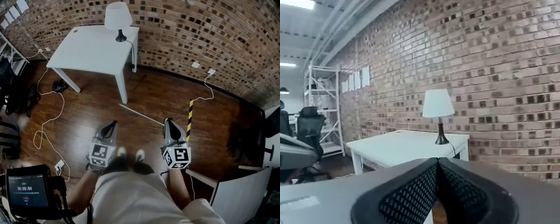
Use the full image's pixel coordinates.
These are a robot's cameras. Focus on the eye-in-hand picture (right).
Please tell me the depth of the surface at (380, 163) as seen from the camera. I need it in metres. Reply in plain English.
It's 0.775 metres away.
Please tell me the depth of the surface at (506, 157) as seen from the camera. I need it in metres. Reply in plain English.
It's 0.870 metres away.
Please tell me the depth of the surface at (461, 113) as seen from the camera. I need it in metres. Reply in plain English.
It's 1.065 metres away.
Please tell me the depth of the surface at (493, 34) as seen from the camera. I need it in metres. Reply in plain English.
It's 0.803 metres away.
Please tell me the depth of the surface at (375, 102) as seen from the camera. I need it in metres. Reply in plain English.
It's 1.844 metres away.
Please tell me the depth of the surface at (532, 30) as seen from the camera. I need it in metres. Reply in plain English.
It's 0.623 metres away.
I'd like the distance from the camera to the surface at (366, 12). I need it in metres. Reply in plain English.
1.932 metres from the camera.
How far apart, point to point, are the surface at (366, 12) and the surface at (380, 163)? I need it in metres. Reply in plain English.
They're about 2.422 metres apart.
